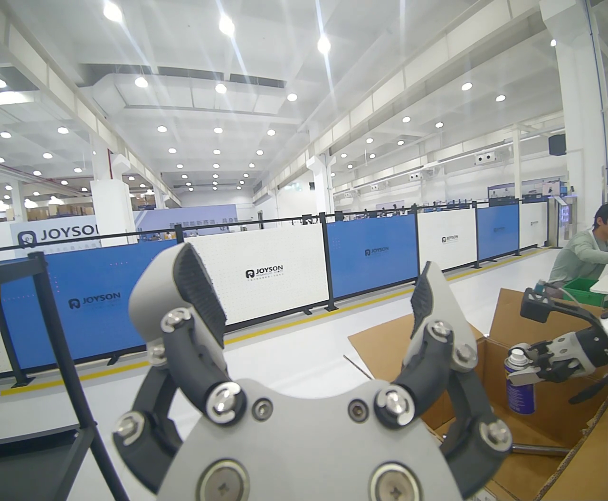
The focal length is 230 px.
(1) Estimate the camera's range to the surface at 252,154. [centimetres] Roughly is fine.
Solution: About 788 cm.
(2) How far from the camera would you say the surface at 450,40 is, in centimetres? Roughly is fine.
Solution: About 476 cm.
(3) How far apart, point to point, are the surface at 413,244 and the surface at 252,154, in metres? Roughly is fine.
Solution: About 6.72 m.
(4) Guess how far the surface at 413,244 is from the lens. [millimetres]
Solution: About 3120 mm.
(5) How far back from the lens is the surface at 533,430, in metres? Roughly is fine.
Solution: About 0.39 m.
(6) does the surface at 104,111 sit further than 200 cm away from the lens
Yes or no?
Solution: Yes.
